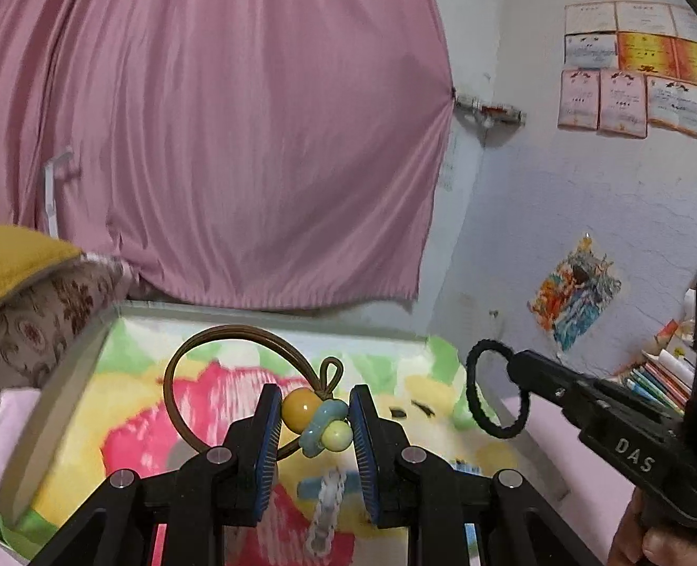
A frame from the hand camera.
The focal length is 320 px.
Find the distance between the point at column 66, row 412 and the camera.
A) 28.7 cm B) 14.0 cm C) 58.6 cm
B
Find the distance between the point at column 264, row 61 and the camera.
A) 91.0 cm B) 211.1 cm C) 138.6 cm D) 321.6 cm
A
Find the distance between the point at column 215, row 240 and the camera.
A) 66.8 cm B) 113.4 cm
B
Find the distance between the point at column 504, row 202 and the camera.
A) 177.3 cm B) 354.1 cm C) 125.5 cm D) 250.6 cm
C
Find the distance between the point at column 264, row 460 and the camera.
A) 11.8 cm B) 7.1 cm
B
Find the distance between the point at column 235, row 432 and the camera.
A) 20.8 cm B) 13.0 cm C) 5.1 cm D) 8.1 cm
D
